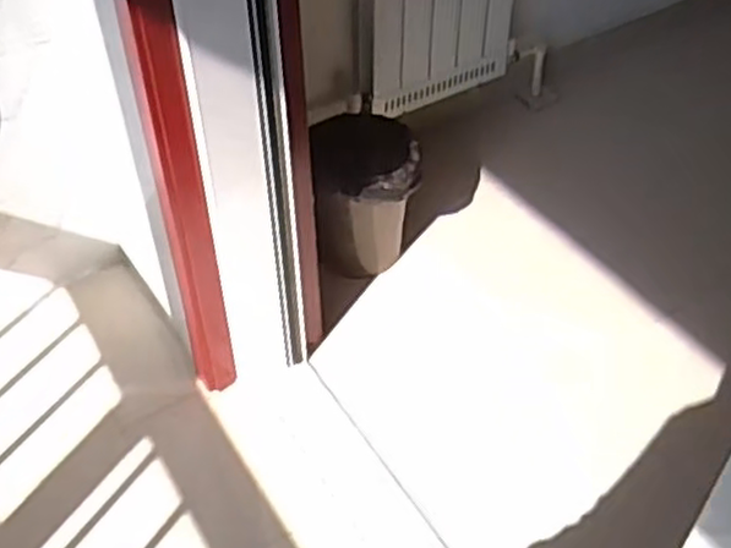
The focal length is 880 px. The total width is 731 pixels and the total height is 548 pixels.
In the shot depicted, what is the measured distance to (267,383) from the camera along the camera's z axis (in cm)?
171.5

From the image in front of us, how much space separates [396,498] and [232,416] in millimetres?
348

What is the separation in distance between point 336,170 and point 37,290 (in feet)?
2.272

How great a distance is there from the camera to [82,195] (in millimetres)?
1792

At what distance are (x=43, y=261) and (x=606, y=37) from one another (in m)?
1.643

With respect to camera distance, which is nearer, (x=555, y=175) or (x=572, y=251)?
(x=572, y=251)

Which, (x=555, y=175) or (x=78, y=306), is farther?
(x=555, y=175)

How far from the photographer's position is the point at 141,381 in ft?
5.691

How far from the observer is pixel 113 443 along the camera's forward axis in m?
1.618

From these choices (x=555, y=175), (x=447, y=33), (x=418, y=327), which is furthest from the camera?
(x=555, y=175)

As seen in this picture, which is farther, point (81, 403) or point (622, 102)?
point (622, 102)

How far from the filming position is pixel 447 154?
2267 mm

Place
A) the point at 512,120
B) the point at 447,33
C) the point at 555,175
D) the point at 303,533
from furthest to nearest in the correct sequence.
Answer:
the point at 555,175 → the point at 512,120 → the point at 447,33 → the point at 303,533

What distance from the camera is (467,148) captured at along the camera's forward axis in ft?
7.542

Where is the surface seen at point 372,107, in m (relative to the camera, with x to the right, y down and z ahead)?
(0.017, -0.392, 2.048)

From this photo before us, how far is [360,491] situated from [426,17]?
1.054 meters

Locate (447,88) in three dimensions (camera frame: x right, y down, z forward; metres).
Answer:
(0.201, -0.455, 2.147)

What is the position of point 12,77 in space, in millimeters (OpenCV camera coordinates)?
(-636, -354, 1560)

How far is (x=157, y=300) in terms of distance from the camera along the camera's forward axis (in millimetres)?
1877

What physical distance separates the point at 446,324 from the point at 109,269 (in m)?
0.744

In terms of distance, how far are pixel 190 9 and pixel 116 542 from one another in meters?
0.898

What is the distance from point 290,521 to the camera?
4.963ft

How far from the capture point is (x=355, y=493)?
159.1 centimetres
